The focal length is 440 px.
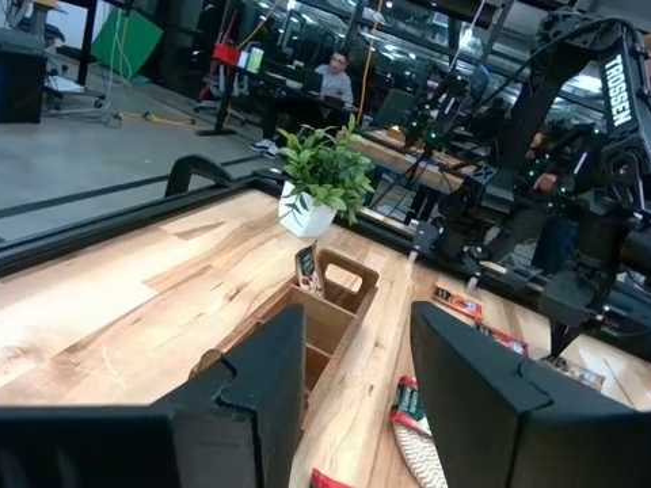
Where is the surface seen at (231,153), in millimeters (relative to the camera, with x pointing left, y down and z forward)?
(838, -800, 3911)

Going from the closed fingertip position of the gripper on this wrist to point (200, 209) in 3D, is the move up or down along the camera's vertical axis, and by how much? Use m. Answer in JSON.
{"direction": "up", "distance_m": 0.070}

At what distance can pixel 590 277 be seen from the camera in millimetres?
516

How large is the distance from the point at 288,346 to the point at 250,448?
0.026 metres

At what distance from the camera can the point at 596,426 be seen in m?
0.045

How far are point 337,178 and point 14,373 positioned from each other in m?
0.459

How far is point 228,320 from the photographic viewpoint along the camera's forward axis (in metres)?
0.409

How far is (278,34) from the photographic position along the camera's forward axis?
3716 millimetres

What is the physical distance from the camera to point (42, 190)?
230.0 centimetres

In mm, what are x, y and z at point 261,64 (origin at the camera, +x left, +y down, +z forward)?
(549, -1529, 3749)

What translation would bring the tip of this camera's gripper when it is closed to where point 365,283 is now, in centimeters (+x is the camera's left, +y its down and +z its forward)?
(-3.3, 2.2, 35.7)

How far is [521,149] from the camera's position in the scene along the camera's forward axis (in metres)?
0.673

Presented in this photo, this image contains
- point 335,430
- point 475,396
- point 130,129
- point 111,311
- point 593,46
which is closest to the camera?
point 475,396

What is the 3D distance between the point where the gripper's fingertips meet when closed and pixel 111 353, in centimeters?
27.6

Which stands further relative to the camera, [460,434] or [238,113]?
[238,113]

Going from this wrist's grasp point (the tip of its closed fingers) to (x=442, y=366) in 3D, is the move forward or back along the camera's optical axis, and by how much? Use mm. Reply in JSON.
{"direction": "back", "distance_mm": 25}

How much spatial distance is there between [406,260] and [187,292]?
41.2 centimetres

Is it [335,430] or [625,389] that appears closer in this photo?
[335,430]

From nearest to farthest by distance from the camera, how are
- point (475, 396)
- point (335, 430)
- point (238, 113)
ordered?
point (475, 396), point (335, 430), point (238, 113)

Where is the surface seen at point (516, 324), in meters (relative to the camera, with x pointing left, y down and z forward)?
(-0.281, 0.119, 0.647)

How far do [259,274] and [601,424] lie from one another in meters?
0.479

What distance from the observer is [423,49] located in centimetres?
362.7

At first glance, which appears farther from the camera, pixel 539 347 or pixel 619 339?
pixel 619 339

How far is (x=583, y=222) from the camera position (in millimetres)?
520

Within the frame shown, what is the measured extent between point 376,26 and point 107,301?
3801mm

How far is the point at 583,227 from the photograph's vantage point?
52.0cm

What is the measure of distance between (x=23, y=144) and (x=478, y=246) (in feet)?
9.913
